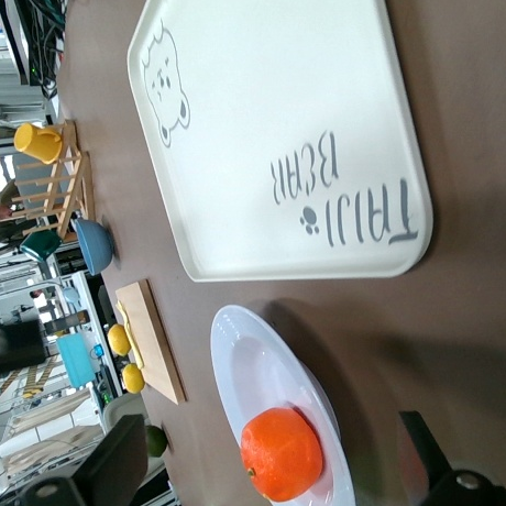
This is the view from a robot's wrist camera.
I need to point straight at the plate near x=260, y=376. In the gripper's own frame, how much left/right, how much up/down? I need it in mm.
Left 26 millimetres, then down 79 millimetres
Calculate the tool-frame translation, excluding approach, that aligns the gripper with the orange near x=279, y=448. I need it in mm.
Left 4 millimetres, then down 106 millimetres
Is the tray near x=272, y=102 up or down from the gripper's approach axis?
Up
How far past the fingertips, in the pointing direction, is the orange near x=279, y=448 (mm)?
Around 162 millimetres
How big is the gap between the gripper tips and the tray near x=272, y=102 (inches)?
Around 8.1 inches
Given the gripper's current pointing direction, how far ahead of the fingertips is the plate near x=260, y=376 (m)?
Around 0.242 metres
